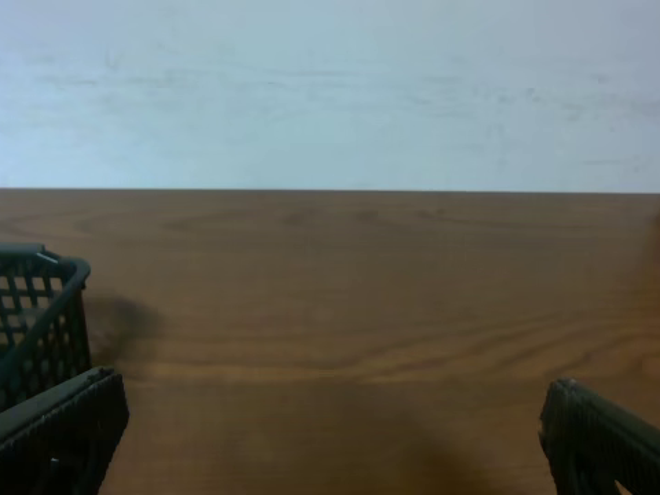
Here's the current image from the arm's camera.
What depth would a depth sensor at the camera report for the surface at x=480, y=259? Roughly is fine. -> Around 482 mm
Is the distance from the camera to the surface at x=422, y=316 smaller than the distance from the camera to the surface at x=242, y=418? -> Nope
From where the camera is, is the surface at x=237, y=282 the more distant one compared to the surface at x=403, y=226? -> Nope
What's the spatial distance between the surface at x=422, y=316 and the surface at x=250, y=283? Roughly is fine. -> Around 162 mm
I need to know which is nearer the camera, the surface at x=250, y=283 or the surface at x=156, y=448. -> The surface at x=156, y=448
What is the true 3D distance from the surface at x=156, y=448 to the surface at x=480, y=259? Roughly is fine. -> Around 358 mm
